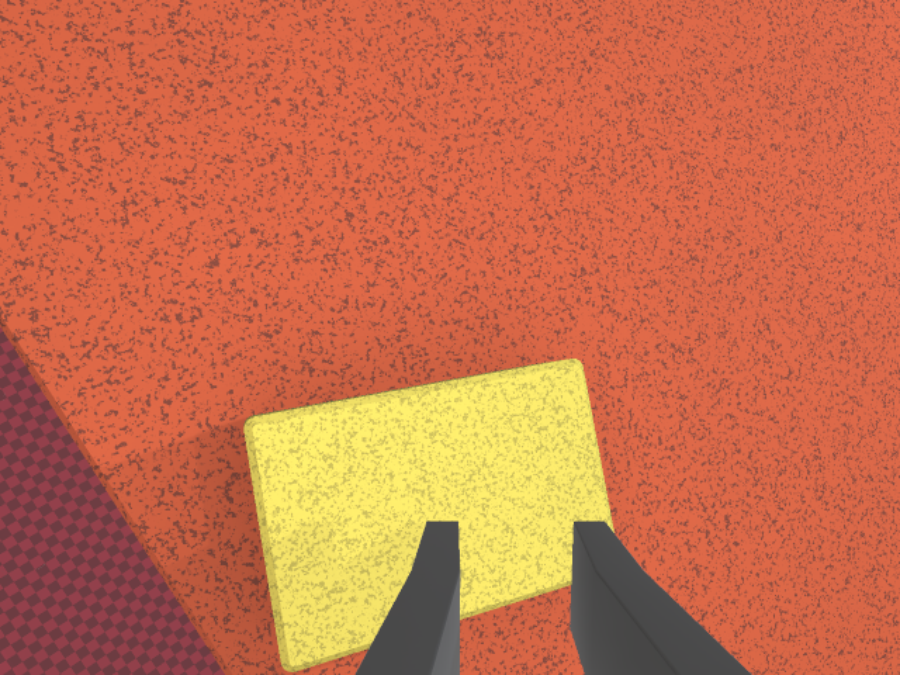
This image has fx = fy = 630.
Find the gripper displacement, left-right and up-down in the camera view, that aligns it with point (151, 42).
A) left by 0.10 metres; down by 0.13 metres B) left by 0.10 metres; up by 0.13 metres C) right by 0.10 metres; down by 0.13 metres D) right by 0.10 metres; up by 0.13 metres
B
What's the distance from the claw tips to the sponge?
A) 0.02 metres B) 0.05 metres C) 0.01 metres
B
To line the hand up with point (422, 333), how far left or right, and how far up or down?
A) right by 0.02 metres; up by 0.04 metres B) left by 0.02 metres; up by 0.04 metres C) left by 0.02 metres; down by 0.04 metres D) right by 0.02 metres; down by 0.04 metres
B
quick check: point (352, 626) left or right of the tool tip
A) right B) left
B
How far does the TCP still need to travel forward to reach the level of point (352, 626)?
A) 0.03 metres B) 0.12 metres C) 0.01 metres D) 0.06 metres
A
